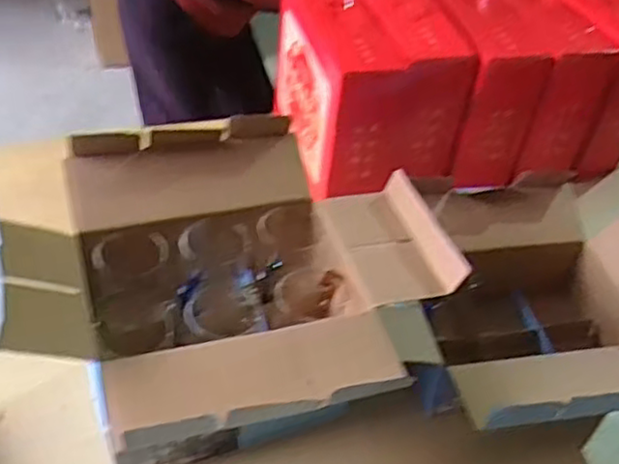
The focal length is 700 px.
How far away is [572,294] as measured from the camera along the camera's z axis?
1106 millimetres

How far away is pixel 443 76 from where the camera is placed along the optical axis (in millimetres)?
1114

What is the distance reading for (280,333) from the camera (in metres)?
0.685

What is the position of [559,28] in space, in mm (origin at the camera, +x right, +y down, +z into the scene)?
(426, -346, 1218)

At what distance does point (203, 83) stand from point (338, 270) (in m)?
0.980

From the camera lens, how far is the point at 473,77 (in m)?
1.132

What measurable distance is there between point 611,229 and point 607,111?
0.283 m

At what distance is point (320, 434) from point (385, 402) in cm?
9.3

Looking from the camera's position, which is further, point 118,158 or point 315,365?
point 118,158

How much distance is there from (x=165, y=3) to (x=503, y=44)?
77.8 centimetres

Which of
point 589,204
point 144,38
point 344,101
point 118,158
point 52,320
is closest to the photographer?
point 52,320

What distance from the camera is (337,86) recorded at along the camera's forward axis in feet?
3.478

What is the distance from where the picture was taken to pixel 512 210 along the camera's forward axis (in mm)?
1058

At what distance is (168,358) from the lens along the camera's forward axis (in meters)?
0.659

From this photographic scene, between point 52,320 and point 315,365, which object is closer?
point 315,365

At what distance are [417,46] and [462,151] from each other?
0.214m

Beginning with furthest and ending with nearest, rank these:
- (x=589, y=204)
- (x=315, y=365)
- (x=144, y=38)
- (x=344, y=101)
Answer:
(x=144, y=38), (x=589, y=204), (x=344, y=101), (x=315, y=365)

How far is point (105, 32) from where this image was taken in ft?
8.891

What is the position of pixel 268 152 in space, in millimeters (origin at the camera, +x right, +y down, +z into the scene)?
(-54, -103, 913)

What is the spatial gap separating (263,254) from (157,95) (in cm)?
97.3

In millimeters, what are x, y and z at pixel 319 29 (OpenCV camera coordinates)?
(16, -331, 1161)

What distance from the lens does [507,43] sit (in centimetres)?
115.5
